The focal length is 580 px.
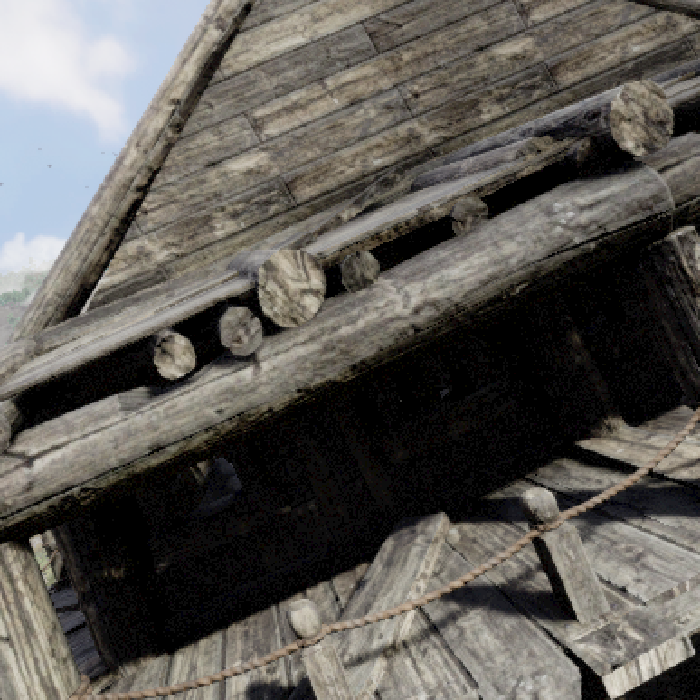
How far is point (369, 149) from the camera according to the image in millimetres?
6130

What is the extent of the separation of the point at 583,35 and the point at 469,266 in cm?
443

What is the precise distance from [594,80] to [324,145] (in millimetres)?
2929

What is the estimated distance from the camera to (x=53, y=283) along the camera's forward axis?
17.6ft

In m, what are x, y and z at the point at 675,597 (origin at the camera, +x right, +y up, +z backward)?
(1.83, -1.42, -3.38)

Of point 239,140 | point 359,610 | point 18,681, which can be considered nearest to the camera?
point 18,681

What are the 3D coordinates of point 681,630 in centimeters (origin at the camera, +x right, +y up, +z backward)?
(165, -142, -299)

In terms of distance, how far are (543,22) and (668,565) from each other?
5.47m

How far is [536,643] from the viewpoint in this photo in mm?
3313

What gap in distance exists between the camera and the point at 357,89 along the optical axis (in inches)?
241

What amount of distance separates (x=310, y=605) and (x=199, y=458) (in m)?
1.06

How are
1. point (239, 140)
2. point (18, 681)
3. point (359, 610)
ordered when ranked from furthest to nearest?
point (239, 140) → point (359, 610) → point (18, 681)

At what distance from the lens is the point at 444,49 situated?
6284 mm

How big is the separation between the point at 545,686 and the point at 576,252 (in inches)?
94.4

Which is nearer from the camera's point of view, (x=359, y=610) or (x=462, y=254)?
(x=462, y=254)

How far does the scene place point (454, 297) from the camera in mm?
3482

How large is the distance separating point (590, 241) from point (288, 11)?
4111mm

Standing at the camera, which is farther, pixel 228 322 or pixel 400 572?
pixel 400 572

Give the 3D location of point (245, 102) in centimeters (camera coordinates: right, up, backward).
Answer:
(-108, 245, -591)

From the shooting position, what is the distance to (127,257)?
567 centimetres

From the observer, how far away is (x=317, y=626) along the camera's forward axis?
3.14 meters

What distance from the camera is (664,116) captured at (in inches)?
147

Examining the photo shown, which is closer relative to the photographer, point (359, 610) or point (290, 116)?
point (359, 610)
